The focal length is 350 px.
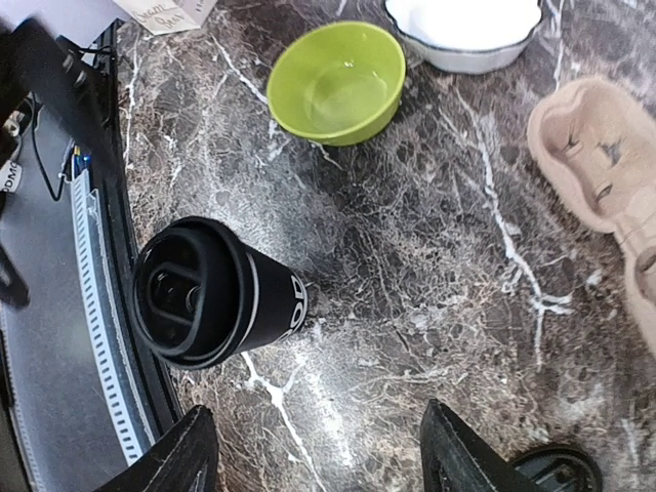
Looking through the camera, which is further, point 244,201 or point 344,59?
point 244,201

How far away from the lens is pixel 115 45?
1.640ft

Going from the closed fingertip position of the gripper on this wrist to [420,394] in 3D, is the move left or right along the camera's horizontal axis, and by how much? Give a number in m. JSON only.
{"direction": "right", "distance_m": 0.074}

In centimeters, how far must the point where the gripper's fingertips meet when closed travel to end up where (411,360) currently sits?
16.5

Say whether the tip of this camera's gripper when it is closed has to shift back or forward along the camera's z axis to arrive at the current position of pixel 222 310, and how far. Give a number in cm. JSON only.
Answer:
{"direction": "forward", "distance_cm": 7.8}

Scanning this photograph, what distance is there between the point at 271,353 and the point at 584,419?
25.7cm

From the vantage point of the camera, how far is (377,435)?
0.239 meters

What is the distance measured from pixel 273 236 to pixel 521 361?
0.222 metres

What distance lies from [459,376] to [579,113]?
210mm

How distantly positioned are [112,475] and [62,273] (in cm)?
29.3

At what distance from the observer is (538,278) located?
217 mm

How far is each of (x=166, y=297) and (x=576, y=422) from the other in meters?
0.291

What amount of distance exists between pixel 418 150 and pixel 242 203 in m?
0.163

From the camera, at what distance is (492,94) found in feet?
0.817

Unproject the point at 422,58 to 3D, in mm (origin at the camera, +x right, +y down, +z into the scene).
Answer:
(94, -169, 277)

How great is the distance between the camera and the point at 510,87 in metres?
0.244

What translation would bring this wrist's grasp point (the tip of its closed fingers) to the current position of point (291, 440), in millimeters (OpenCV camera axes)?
(-23, 109, 169)

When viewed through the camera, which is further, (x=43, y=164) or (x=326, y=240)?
(x=43, y=164)

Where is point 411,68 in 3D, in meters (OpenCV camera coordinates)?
(0.083, -0.160, 0.279)

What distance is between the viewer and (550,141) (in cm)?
20.5

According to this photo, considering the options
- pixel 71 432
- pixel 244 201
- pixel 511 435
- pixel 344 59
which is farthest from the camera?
pixel 71 432

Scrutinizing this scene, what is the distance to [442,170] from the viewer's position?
0.841ft

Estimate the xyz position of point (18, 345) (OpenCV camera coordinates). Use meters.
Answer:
(-0.548, 0.181, 0.463)

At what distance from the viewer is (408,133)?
0.271 metres

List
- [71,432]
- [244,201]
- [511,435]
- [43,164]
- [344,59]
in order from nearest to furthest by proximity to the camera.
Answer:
[511,435]
[344,59]
[244,201]
[71,432]
[43,164]

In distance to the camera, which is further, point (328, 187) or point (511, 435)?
point (328, 187)

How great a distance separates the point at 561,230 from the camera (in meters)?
0.215
